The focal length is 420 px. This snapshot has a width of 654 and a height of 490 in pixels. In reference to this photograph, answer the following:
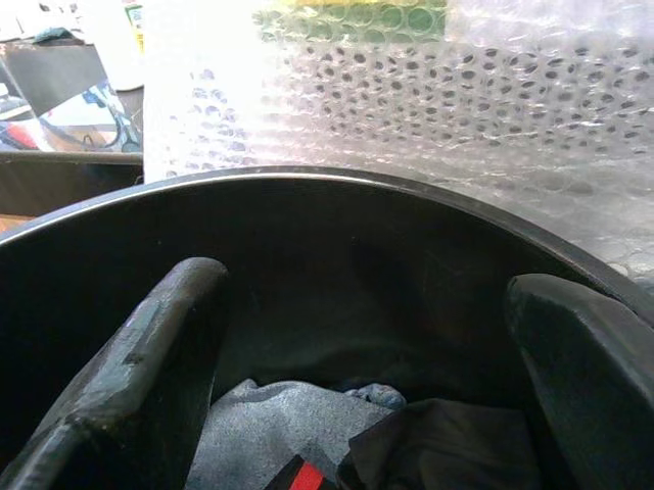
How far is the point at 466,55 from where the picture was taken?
145mm

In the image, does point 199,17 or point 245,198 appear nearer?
point 199,17

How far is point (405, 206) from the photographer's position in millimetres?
189

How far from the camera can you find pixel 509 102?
0.148 m

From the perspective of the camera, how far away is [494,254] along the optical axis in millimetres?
173

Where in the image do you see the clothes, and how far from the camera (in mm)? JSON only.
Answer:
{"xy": [308, 434], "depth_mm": 273}

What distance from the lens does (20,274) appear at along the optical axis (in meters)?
0.183

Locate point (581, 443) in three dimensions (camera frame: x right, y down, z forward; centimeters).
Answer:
(4.3, 3.5, 7.3)

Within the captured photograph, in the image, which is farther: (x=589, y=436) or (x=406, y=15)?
(x=406, y=15)

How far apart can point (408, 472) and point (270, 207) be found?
0.525 feet

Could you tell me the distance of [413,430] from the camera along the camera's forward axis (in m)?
0.233

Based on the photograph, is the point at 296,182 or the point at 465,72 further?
the point at 296,182

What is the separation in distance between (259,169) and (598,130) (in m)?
0.142

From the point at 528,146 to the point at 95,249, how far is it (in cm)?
19.8

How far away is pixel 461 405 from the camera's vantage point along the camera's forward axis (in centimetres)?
22.0

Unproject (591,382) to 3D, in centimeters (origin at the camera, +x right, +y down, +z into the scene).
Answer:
(4.2, 2.3, 6.9)

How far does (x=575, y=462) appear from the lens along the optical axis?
0.075 metres
